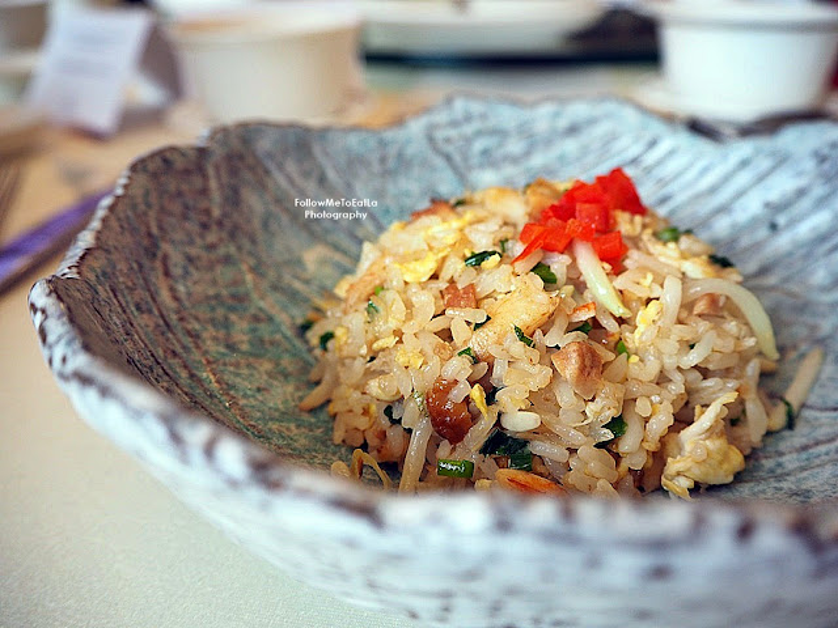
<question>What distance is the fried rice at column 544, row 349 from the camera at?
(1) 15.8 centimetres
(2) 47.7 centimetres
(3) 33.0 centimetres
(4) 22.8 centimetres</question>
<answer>4</answer>
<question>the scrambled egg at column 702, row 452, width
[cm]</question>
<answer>1.5 centimetres</answer>
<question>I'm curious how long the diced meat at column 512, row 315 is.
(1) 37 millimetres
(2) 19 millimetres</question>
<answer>2</answer>
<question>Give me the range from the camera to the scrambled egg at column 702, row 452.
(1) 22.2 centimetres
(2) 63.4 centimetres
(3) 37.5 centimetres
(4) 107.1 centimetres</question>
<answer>1</answer>
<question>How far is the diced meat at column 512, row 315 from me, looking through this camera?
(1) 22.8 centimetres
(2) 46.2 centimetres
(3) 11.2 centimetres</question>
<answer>1</answer>
